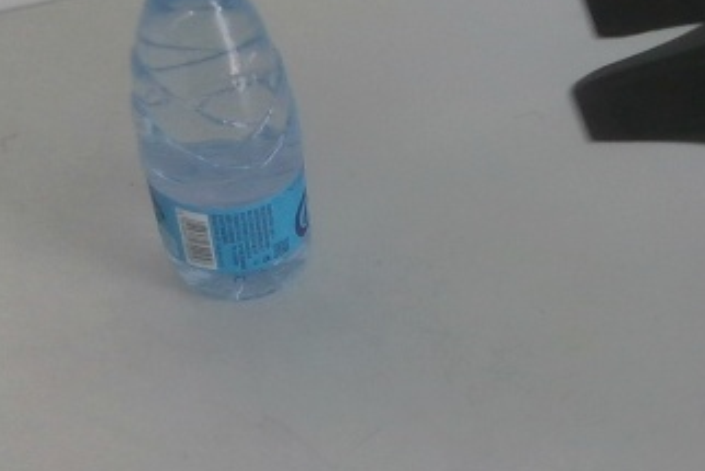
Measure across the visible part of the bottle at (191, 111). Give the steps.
Real span ≈ 6.2 cm
Edges: (136, 120), (292, 96)
Span in the image = √((292 − 136)² + (120 − 96)²) = 158 px
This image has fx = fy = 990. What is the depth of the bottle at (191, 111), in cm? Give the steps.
Depth = focal length × real span / span in the image = 990 × 6.2 / 158 = 38.8 cm
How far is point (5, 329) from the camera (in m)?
0.434
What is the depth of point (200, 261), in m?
0.434
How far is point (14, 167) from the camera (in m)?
0.505
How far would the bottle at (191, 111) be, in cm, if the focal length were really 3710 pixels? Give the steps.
Depth = focal length × real span / span in the image = 3710 × 6.2 / 158 = 145.6 cm
